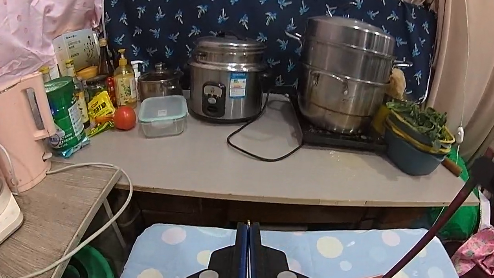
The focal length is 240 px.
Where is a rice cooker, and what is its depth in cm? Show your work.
Pixel: (226, 84)
Endpoints: (189, 78), (262, 79)
Size in the image = √((262 - 189)² + (79 - 78)²) = 73 px
True size ≈ 22.1 cm
Distance from the camera = focal length × true size / size in the image = 240 × 22.1 / 73 = 72.7 cm
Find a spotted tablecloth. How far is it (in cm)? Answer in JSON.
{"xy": [346, 257], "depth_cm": 41.0}
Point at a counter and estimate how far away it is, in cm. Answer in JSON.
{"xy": [327, 182], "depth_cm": 55.0}
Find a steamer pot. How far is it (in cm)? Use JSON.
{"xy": [346, 76], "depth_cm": 55.6}
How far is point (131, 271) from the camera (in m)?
0.362
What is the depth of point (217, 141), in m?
0.668
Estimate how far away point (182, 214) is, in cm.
68.0
